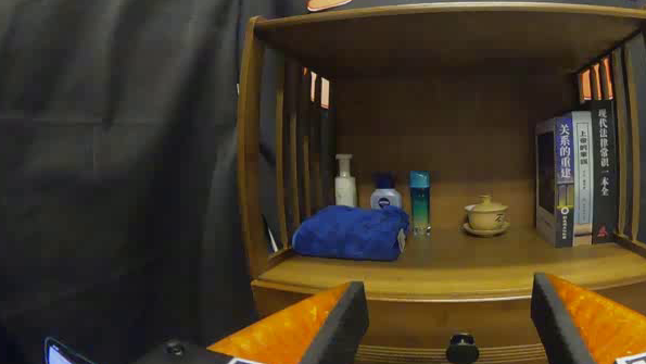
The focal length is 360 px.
Operator: Measure the straight-line distance from the spot at pixel (425, 295) to the folded blue cloth seen at (351, 233). Give it in cm. Answer in JSON.
Robot: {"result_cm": 19.7}
Operator: which is nearer, the folded blue cloth seen at (351, 233) or the countertop seen at (495, 258)
Answer in JSON.
Robot: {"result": "countertop"}
Operator: The small dark knob seen at (461, 350): less than 19 centimeters from camera? Answer in JSON.
Robot: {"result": false}
Operator: Is the spot at pixel (296, 28) at a shallower depth than the spot at pixel (467, 297)? Answer in JSON.
Robot: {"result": false}
Operator: What's the as-the-crow-flies distance from the wooden cabinet seen at (457, 279) to the countertop seen at (495, 258) in cm? Answer in JSON.
Robot: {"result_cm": 10.9}
Operator: The spot at pixel (421, 111) is how far from the camera in cm? Answer in JSON.
Robot: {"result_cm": 76.6}
Operator: How far apart are the small dark knob seen at (461, 350) and the spot at pixel (421, 111) in real space, point to point in cm? Answer in JSON.
Robot: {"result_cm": 58.4}
